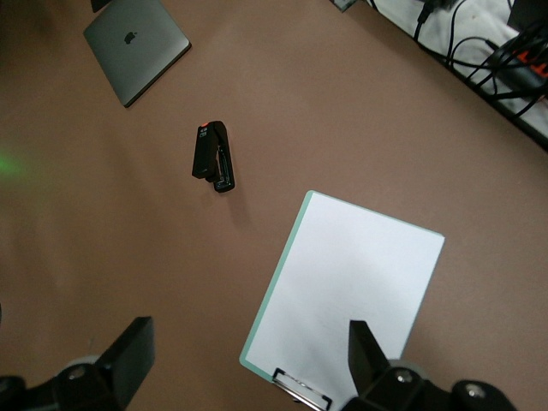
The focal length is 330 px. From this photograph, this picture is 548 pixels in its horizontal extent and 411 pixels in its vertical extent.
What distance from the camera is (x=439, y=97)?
51.9 cm

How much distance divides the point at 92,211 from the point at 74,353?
29.6 cm

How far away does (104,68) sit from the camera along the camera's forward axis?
806 mm

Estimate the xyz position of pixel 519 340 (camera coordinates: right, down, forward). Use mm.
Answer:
(312, 171, 420)

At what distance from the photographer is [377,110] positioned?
1.806ft

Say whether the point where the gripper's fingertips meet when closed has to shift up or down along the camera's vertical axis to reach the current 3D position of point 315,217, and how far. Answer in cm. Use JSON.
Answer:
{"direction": "up", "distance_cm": 4.3}

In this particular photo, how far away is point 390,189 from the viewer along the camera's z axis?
0.517 meters

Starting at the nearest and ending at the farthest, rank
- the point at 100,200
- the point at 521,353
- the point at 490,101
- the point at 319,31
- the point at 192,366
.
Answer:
the point at 521,353 → the point at 490,101 → the point at 192,366 → the point at 319,31 → the point at 100,200

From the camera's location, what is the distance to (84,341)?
665 mm

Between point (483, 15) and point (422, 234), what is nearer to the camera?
point (422, 234)

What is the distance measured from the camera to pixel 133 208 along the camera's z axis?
694mm

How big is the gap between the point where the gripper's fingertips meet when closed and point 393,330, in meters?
0.375

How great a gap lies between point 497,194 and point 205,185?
1.583 ft

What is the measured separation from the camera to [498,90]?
0.488 meters

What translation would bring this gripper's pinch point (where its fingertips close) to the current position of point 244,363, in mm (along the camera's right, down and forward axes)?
(-41, 196, 374)

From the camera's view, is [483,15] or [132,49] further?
[132,49]

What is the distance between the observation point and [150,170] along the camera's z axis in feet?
2.289

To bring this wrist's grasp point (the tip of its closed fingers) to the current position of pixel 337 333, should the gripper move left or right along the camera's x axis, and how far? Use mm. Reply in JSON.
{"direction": "right", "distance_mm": 104}

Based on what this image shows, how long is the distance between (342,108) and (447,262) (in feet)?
0.986

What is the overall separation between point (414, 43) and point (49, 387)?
636mm

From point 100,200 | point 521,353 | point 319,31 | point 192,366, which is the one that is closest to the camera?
point 521,353

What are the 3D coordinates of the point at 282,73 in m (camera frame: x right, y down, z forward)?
(0.012, -0.256, 0.632)

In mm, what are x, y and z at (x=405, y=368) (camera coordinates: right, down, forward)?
(42, 53, 108)

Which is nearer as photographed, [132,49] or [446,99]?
[446,99]

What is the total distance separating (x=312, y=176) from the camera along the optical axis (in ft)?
1.858

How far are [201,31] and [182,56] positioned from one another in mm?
70

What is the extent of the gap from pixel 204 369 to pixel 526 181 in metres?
0.574
